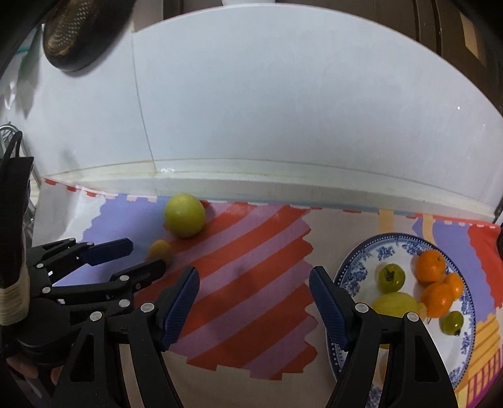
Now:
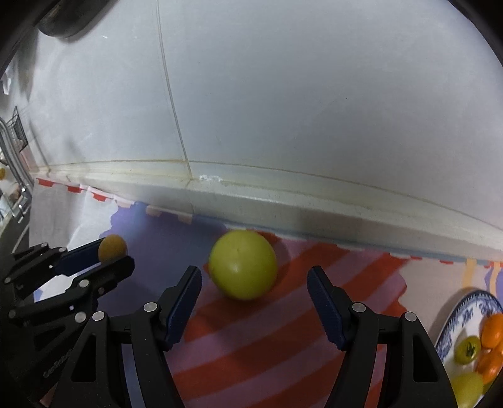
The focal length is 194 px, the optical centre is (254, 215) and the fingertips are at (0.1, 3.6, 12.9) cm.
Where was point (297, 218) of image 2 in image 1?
[219, 188]
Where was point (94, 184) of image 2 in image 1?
[86, 184]
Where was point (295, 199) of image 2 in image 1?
[216, 175]
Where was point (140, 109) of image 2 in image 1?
[121, 128]
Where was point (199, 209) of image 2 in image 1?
[161, 191]
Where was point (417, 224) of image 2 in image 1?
[310, 182]
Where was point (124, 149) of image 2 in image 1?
[109, 157]
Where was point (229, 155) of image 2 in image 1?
[178, 154]
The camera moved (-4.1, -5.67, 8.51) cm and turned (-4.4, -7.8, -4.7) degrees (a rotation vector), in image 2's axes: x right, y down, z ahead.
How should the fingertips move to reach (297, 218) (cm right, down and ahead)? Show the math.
Same point in image 1: (219, 188)
Lens distortion: small
Without the rotation = (219, 188) rotated by (4.4, 7.8, 4.7) degrees = (248, 171)
Shift in x = 248 − 297 = -49 px
Pixels from centre = 248 − 254 = -6 px
Depth = (focal length × move right − pixels from centre × move ahead) / shift = (194 × (-4.1) − (-6) × 8.51) / (-49) = (-795.4 − (-51.06)) / (-49) = -744.34 / (-49) = 15.2 cm
Right of the camera = (x − centre x) × depth / focal length = (297 − 254) × 15.2 / 194 = 3.4 cm
Down from the camera = (y − centre y) × depth / focal length = (218 − 215) × 15.2 / 194 = 0.2 cm
Offset = (right, down, depth) − fingertips = (3.4, 0.2, 15.2) − (0.1, 3.6, 12.9) = (3.3, -3.4, 2.3) cm
Would the fingertips close on that exact spot? no
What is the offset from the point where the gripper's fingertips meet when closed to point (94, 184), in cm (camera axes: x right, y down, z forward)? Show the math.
Same point in image 1: (86, 184)
Lens distortion: too large to triangulate
Estimated depth ≈ 20.4 cm
Right of the camera ≈ -22.8 cm
Down from the camera ≈ -4.5 cm
Offset = (right, down, depth) − fingertips = (-22.8, -4.5, 20.4) − (0.1, 3.6, 12.9) = (-22.9, -8.1, 7.5) cm
Would the fingertips close on that exact spot? no
